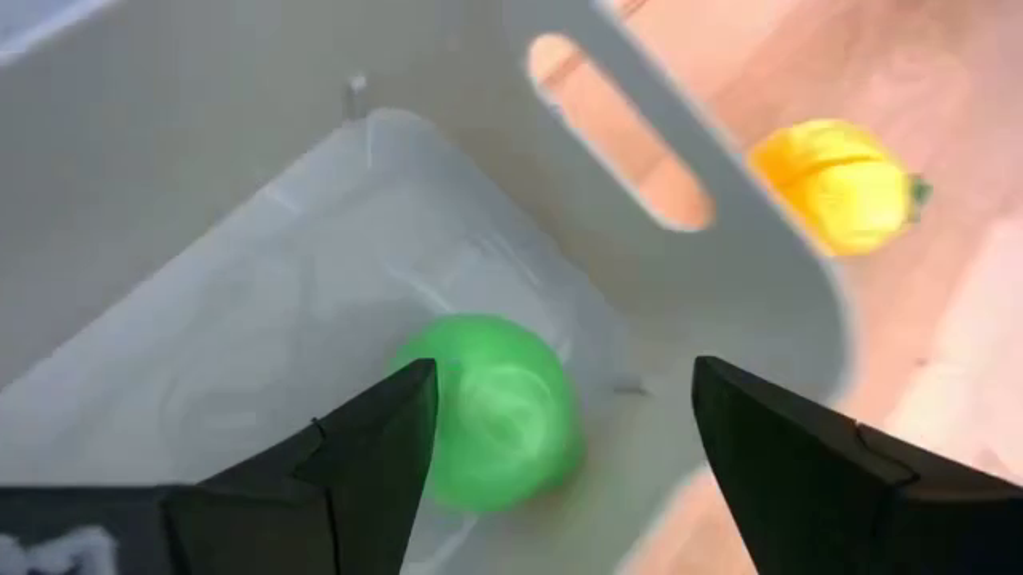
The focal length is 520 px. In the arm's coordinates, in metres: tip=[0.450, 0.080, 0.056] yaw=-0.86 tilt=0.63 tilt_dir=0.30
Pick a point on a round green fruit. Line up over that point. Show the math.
Round green fruit: at (486, 411)
Spot straight below the gripper: (533, 380)
Gap right in the image ≈ -0.012 m
Gap up in the image ≈ -0.008 m
Image right, in the arm's axes = (cos(yaw), sin(yaw)) = (cos(-0.86), sin(-0.86)) = (0.652, -0.758)
Image up, in the arm's axes = (-sin(yaw), cos(yaw)) = (0.758, 0.652)
Move = gap right × image right + gap up × image up = -0.012 × (0.652, -0.758) + (-0.008) × (0.758, 0.652) = (-0.014, 0.004) m
Target = tip + move = (0.450, 0.080) + (-0.014, 0.004) = (0.436, 0.084) m
Distance to move = √((-0.014)² + 0.004²) = 0.015 m
Lined up to begin with (within 0.02 m)? 0.015 < 0.02, so yes
